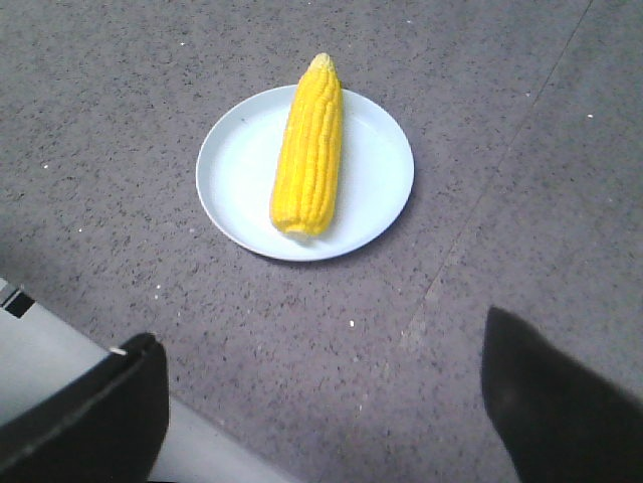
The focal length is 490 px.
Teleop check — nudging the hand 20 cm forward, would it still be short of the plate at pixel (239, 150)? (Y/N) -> Y.
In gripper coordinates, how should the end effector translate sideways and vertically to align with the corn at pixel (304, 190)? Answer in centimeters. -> Left by 1.5 cm; down by 3.3 cm.
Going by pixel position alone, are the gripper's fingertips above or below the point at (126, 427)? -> Above.
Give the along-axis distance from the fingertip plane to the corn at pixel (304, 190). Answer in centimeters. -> 26.3 cm.
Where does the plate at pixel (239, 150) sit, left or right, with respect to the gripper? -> Left.
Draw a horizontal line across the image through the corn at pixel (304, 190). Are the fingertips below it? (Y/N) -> Y.
